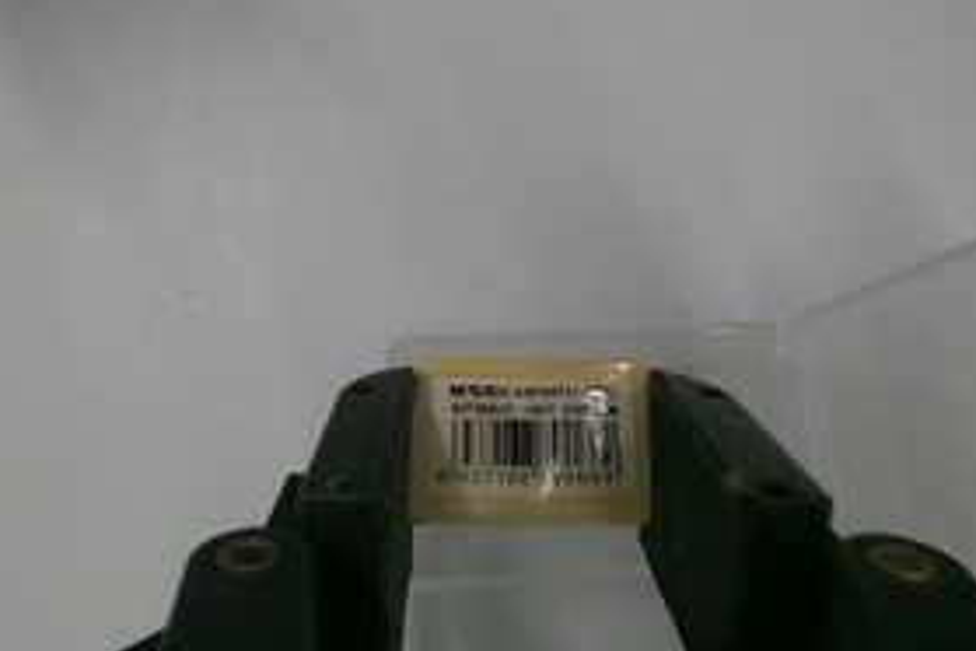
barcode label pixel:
(529, 467)
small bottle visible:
No.
